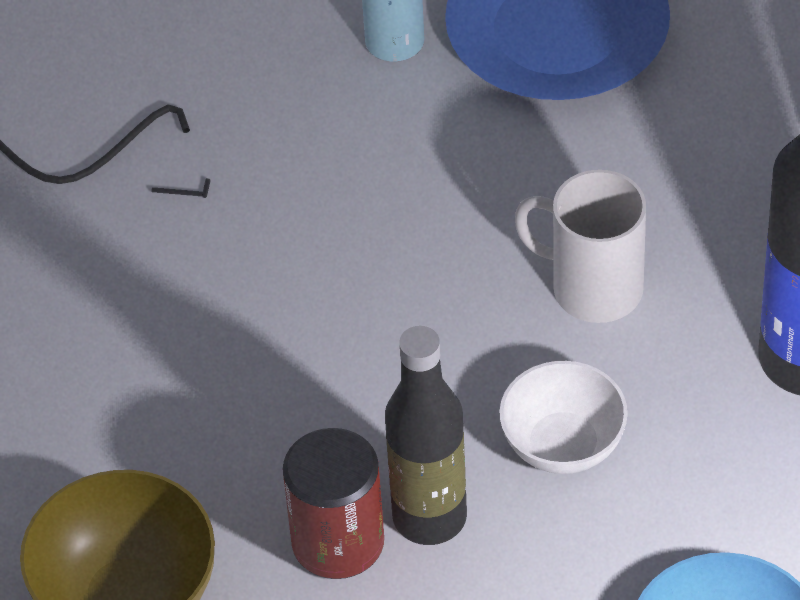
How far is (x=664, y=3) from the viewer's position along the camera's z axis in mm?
2885

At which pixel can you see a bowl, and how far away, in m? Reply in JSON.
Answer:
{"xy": [563, 416], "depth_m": 2.635}

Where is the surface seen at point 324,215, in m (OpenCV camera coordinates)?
(-0.065, -0.073, 2.778)

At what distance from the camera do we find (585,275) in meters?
2.649

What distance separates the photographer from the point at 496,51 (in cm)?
287.6

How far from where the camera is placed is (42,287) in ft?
9.000

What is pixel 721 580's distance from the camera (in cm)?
251.2

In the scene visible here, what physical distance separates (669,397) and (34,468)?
0.521 meters

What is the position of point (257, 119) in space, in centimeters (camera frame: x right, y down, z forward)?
(-12.5, -15.9, 284.7)

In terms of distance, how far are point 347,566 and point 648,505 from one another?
9.78 inches

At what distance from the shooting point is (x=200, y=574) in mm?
2530

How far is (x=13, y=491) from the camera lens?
8.588 feet

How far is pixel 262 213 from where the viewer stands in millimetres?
2782

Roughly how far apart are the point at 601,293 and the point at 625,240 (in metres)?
0.066

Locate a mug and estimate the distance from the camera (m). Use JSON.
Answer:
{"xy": [593, 244], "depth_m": 2.614}

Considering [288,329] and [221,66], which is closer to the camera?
[288,329]

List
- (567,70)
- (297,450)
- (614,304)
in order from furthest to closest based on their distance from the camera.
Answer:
1. (567,70)
2. (614,304)
3. (297,450)

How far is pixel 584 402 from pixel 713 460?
0.377ft

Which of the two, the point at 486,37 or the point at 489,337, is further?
the point at 486,37
